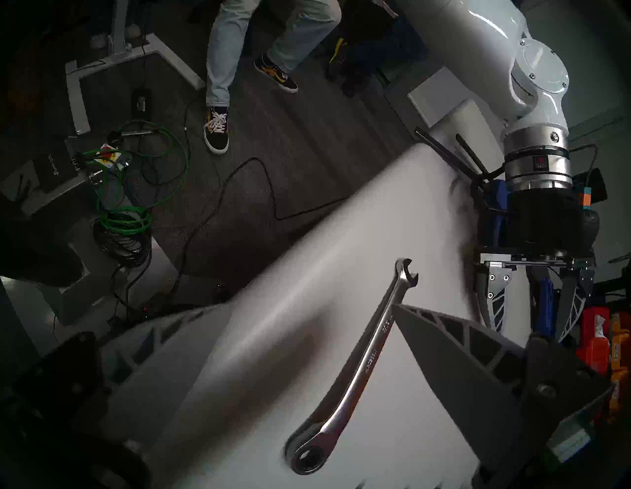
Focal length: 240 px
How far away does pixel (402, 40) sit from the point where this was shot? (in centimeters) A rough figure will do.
133
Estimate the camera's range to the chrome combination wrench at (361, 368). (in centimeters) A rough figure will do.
14
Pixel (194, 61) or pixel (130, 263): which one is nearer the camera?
pixel (130, 263)
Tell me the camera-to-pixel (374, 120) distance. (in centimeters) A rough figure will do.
176
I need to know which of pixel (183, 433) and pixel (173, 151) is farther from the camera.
pixel (173, 151)
